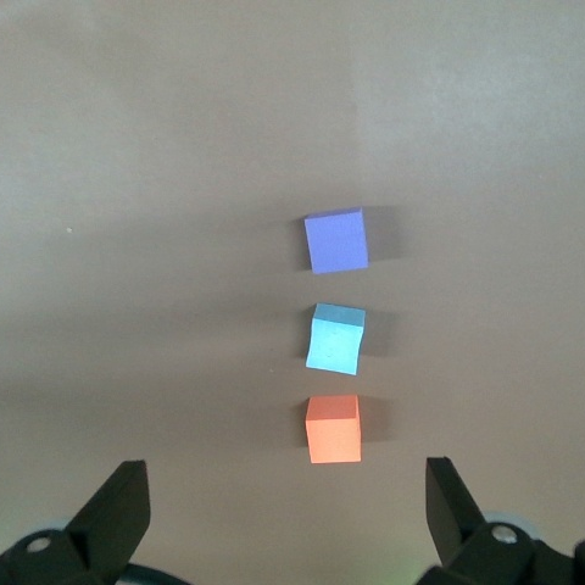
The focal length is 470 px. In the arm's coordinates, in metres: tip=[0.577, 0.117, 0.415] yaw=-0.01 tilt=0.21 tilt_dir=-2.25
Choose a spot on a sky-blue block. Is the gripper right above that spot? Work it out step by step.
Sky-blue block: at (338, 326)
Going straight down, the gripper lands at: (348, 257)
Error right in the picture: about -0.011 m
Error up in the picture: about -0.080 m
Picture right, in the arm's axes = (cos(yaw), sin(yaw)) = (cos(-0.01), sin(-0.01)) = (1.000, -0.010)
Picture up, in the arm's axes = (-sin(yaw), cos(yaw)) = (0.010, 1.000)
Move = error right * picture right + error up * picture up = -0.011 * (1.000, -0.010) + (-0.080) * (0.010, 1.000) = (-0.012, -0.080) m
Goal = tip + move = (0.577, 0.117) + (-0.012, -0.080) = (0.565, 0.037) m
Length of the move = sqrt((-0.012)^2 + (-0.080)^2) = 0.081 m
Lined up (within 0.02 m)? 0.081 >= 0.02, so no
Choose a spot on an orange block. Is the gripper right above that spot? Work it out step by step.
Orange block: at (333, 427)
Going straight down, the gripper lands at: (348, 257)
Error right in the picture: about -0.017 m
Error up in the picture: about -0.210 m
Picture right, in the arm's axes = (cos(yaw), sin(yaw)) = (cos(-0.01), sin(-0.01)) = (1.000, -0.010)
Picture up, in the arm's axes = (-sin(yaw), cos(yaw)) = (0.010, 1.000)
Move = error right * picture right + error up * picture up = -0.017 * (1.000, -0.010) + (-0.210) * (0.010, 1.000) = (-0.019, -0.210) m
Goal = tip + move = (0.577, 0.117) + (-0.019, -0.210) = (0.558, -0.093) m
Length of the move = sqrt((-0.019)^2 + (-0.210)^2) = 0.211 m
Lined up (within 0.02 m)? 0.211 >= 0.02, so no
